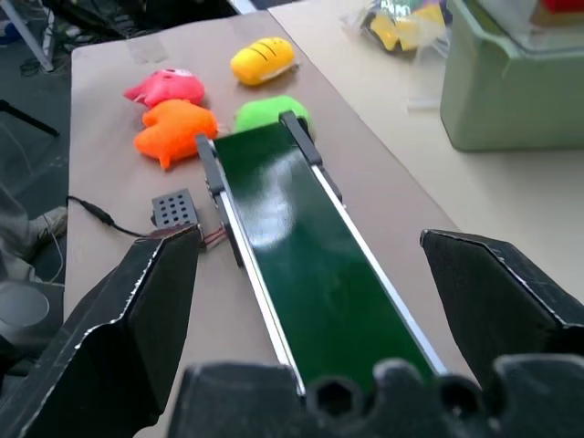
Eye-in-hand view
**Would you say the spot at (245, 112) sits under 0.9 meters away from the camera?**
Yes.

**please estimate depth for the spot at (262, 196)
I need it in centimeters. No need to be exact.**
Maybe 31 centimeters.

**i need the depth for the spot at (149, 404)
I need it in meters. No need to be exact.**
About 0.07 meters from the camera.

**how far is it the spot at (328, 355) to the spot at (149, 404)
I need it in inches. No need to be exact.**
Roughly 7 inches in a straight line.

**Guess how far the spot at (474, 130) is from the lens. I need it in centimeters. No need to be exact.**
It's about 39 centimeters away.

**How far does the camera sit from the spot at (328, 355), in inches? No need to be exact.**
Somewhere near 9 inches.

